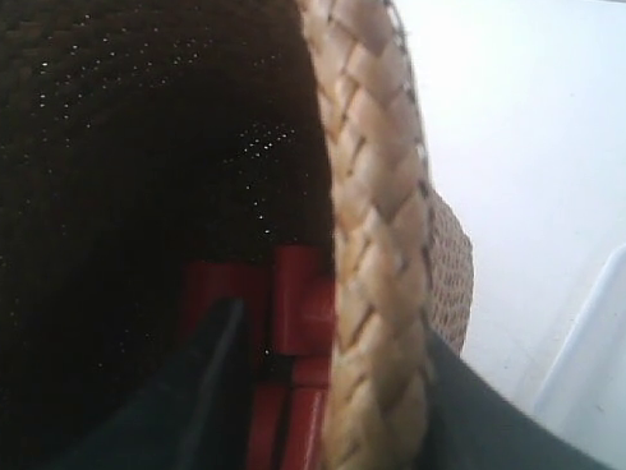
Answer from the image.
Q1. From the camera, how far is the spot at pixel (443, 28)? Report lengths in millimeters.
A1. 576 mm

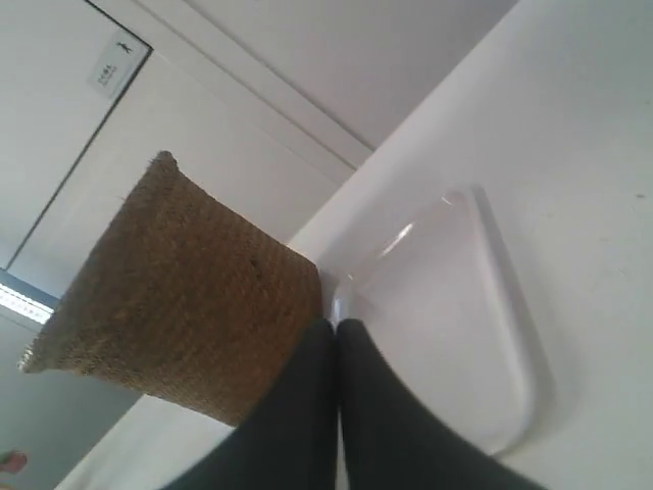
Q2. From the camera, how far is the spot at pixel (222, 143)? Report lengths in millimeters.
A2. 1095 mm

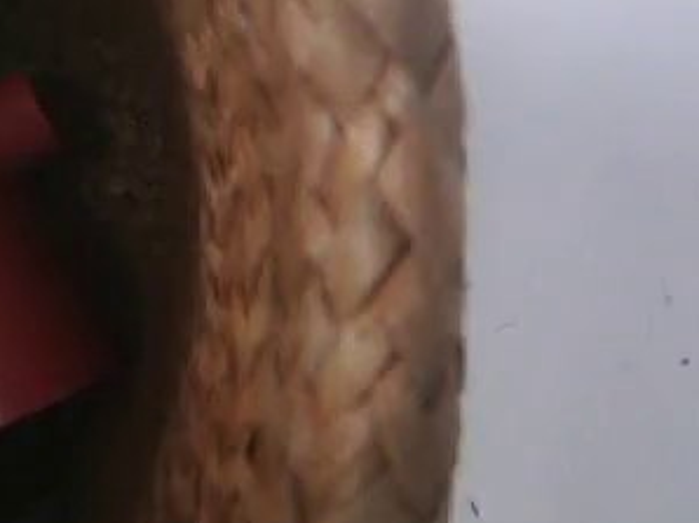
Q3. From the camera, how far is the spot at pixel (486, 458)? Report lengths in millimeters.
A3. 307 mm

